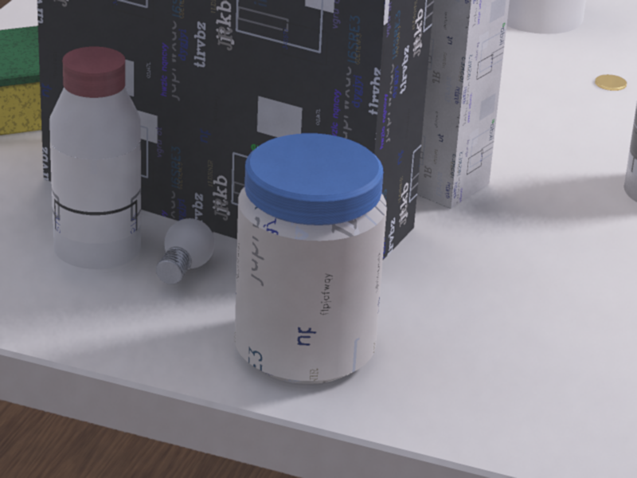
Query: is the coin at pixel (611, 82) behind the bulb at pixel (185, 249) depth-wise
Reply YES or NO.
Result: YES
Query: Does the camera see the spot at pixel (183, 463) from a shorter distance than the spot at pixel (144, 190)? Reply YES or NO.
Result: NO
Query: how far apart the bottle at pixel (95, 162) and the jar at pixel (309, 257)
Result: Roughly 0.143 m
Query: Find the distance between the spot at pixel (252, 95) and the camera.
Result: Roughly 0.885 m
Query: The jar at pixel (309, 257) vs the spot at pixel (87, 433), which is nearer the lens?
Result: The jar at pixel (309, 257)
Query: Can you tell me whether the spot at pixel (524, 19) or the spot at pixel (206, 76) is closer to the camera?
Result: The spot at pixel (206, 76)
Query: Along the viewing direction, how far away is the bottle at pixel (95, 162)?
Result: Roughly 0.869 m
